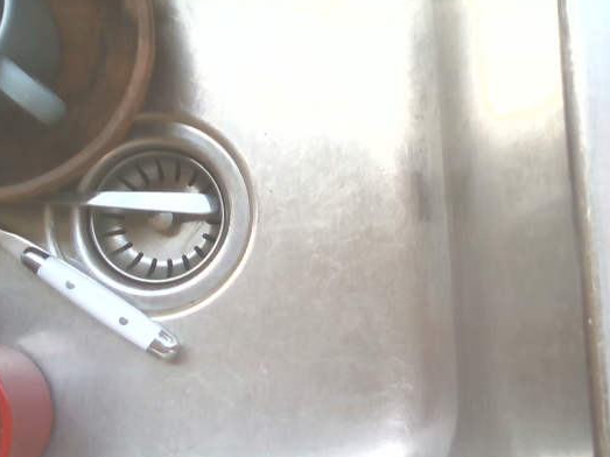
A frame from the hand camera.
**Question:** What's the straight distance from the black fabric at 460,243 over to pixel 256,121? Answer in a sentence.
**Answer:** The camera can't see the black fabric from here.

**Question:** What is the distance between the camera and pixel 72,156? Answer in a sentence.
**Answer:** The depth is 0.409 metres.

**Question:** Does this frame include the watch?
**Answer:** no

**Question:** At which pixel can you see the round slotted strainer, and how far away, in m?
**Answer:** 158,217, 0.418 metres

